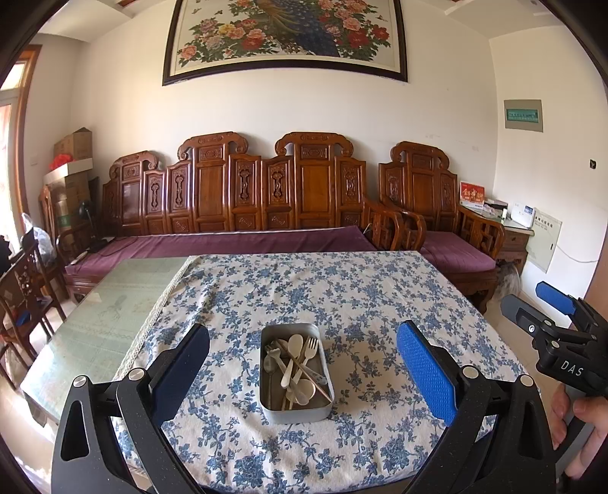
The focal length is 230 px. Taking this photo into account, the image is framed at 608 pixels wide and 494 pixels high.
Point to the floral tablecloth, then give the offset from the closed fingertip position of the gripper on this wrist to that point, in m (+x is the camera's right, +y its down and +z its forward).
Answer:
(342,289), offset (0.119, 0.059, 0.576)

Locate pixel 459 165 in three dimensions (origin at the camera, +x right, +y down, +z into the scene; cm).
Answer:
(128.0, -77.1, 150.1)

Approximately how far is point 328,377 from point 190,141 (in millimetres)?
1637

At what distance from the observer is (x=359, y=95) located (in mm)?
1305

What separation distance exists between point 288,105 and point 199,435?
5.544 ft

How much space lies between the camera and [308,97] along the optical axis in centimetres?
130.7

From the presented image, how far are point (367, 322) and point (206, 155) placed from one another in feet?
4.757

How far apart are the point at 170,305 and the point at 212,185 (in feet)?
3.528

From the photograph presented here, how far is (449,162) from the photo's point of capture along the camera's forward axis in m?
1.496

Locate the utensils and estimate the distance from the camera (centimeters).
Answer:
[295,365], 42.9 centimeters

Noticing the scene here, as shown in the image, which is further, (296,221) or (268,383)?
(296,221)

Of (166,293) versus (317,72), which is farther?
(317,72)

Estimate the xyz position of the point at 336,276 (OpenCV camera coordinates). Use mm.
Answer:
(109, 60, 773)

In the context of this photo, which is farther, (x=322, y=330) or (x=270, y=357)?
(x=322, y=330)

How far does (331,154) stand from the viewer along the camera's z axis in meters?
1.440

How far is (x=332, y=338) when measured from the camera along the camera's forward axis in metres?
0.520

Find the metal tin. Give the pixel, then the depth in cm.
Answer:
(319, 413), 31.5 cm

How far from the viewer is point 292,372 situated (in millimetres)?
410

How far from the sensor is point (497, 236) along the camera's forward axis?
1.121 meters

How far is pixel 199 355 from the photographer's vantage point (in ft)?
0.323
